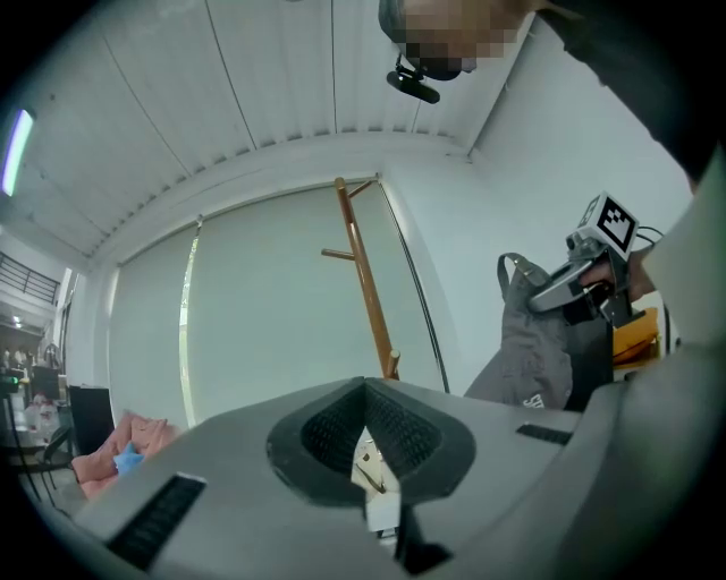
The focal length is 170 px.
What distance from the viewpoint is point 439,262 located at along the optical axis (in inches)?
40.04

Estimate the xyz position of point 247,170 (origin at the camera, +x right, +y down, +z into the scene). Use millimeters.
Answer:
(-1052, -1123, 1215)

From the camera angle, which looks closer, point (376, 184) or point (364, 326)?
point (364, 326)

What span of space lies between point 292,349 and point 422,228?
3.885 feet

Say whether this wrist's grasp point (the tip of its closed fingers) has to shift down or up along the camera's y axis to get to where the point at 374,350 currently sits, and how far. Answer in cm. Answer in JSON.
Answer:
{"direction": "down", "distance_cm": 32.4}

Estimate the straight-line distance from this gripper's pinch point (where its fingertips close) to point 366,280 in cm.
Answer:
31.2

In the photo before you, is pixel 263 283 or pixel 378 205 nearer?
pixel 263 283

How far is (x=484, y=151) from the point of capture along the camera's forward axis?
1.26m

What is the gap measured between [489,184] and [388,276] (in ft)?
4.88

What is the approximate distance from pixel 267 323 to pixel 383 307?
2.641 feet

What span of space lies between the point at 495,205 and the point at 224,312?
2.45 m

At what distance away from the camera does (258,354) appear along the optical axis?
3.300 ft

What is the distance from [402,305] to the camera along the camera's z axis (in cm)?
115.3

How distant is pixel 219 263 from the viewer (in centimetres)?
120.0

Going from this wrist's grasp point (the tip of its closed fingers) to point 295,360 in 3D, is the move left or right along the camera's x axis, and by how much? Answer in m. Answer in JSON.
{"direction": "left", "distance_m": 0.429}

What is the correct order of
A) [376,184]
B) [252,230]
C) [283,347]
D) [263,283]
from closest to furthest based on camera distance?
[283,347] < [263,283] < [252,230] < [376,184]

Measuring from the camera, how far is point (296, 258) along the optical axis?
1227mm

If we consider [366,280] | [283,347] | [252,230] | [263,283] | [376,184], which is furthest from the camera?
[376,184]

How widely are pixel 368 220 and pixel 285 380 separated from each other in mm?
1336

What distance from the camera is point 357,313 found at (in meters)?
1.12

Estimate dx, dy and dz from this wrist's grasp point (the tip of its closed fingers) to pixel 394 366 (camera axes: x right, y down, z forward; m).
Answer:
(0.054, 0.091, 0.199)

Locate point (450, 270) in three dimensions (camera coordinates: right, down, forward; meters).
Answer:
(0.563, -0.134, 1.005)

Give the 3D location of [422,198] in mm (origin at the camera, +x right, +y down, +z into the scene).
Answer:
(469, -715, 1184)

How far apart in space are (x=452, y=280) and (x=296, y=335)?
3.437ft

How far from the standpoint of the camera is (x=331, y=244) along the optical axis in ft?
4.18

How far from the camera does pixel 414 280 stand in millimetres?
1216

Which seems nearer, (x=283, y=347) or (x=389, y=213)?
(x=283, y=347)
